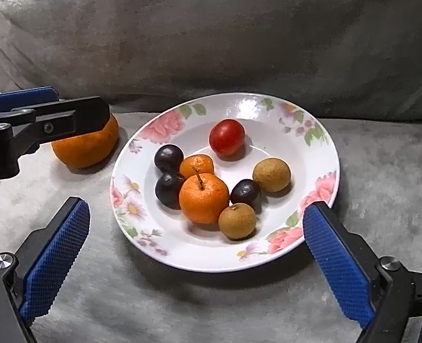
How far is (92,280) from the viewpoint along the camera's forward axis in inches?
7.72

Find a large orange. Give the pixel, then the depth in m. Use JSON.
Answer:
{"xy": [87, 149], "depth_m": 0.257}

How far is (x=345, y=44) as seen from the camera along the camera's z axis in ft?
0.706

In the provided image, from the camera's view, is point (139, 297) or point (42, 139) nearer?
point (42, 139)

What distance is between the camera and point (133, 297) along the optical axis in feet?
0.607

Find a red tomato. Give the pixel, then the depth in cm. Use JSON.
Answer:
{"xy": [227, 136], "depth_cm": 24.3}

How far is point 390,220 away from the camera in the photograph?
0.187 meters

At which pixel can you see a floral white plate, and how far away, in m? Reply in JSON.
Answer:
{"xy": [285, 114], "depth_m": 0.250}

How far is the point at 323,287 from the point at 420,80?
205 mm

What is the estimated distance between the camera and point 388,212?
0.631 ft

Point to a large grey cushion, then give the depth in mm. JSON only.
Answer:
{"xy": [262, 15], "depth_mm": 215}

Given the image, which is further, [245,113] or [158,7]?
[245,113]

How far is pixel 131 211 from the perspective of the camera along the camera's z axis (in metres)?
0.209

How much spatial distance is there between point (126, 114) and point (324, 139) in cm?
23.2

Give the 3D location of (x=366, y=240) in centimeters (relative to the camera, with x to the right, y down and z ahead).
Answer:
(11.2, 5.4, 18.4)

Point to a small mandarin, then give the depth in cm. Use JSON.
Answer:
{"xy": [203, 197], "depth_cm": 19.8}

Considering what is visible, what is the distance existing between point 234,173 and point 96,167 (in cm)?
14.2

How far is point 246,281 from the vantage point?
0.183 m

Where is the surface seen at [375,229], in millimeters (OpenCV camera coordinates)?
(122, 48, 187)

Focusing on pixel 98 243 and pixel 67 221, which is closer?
pixel 67 221

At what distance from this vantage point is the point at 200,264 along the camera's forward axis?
16.9cm

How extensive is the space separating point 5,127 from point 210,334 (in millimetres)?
159
